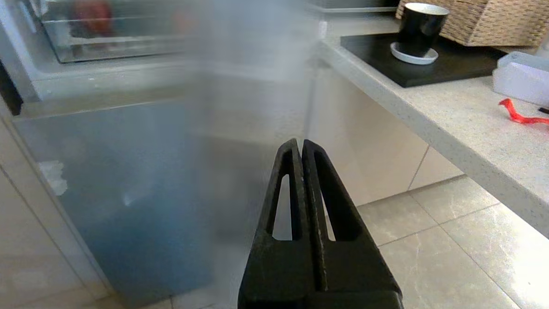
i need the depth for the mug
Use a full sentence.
The camera is separated from the mug by 23.3 in.
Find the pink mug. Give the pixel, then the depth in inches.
I don't see any pink mug in this image.
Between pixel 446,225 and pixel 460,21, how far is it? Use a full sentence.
The direct distance between pixel 460,21 and pixel 446,225 works out to 37.4 in.
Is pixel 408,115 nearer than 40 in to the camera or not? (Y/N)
Y
